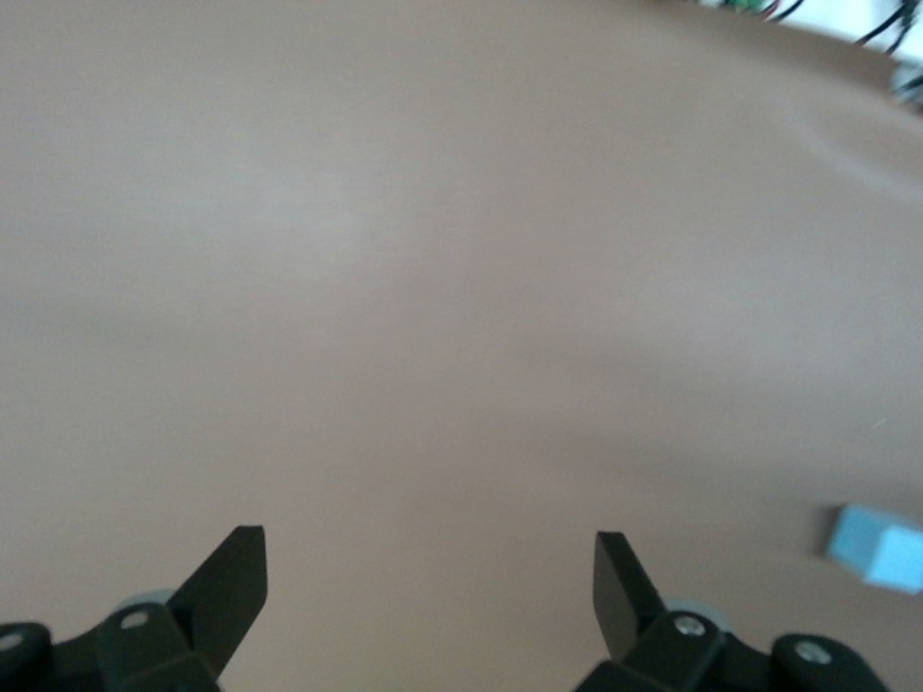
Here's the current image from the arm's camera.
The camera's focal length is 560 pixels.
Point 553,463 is 0.0 centimetres above the work surface.
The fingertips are 44.7 centimetres off the work surface.
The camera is 60.3 centimetres above the work surface.
